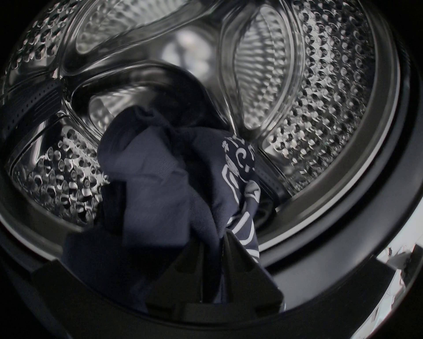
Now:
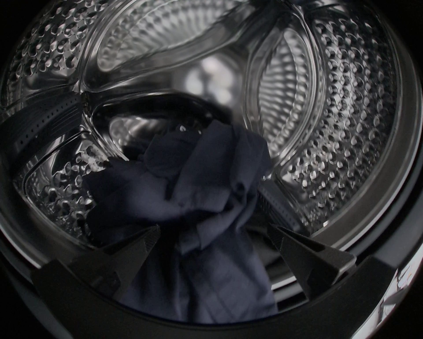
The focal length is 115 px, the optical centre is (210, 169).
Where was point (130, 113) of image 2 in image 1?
[108, 91]
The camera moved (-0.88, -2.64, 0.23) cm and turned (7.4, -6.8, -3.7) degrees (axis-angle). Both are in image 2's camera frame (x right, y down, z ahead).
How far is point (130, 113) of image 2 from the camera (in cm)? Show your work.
In image 1: (108, 91)
Lens distortion: too large to triangulate
Depth ≈ 16.5 cm
